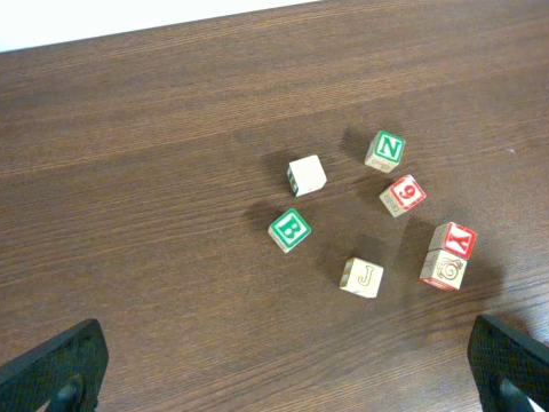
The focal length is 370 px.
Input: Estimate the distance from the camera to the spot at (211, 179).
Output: Depth: 40.2 cm.
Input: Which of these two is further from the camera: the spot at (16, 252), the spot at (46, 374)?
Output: It would be the spot at (16, 252).
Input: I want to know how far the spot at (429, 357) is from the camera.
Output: The camera is 36.7 cm from the spot at (429, 357).
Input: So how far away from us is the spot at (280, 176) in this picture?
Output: Looks like 40.8 cm.
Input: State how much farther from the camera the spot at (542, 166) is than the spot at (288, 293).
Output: The spot at (542, 166) is farther by 5.8 cm.
